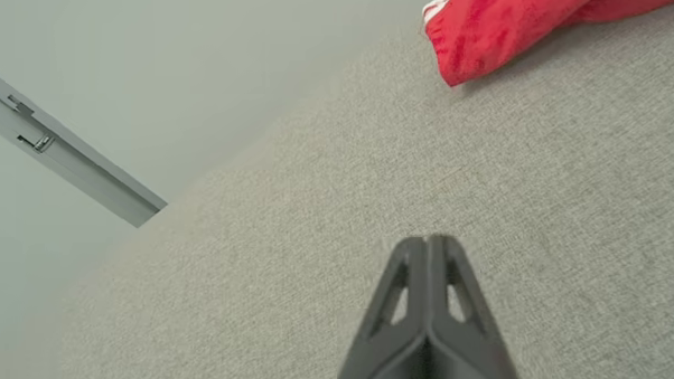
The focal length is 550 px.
The point at x=628, y=148 and the point at x=441, y=152: how much farther off is the second one?
A. 9.0 centimetres B. 4.5 centimetres C. 3.2 centimetres D. 6.4 centimetres
D.
The point at x=596, y=128 and the point at x=452, y=11: how much farther off is the second one?
A. 6.5 centimetres B. 2.0 centimetres C. 4.4 centimetres D. 3.0 centimetres
A.
The point at x=608, y=135 and the point at x=245, y=255: how much farther off is the second one?
A. 17.8 centimetres B. 11.2 centimetres C. 28.3 centimetres
B.
Give an estimate of the distance between the point at x=596, y=128 and the point at x=441, y=152.
A. 7.2 centimetres B. 41.3 centimetres C. 12.8 centimetres D. 23.0 centimetres
A.
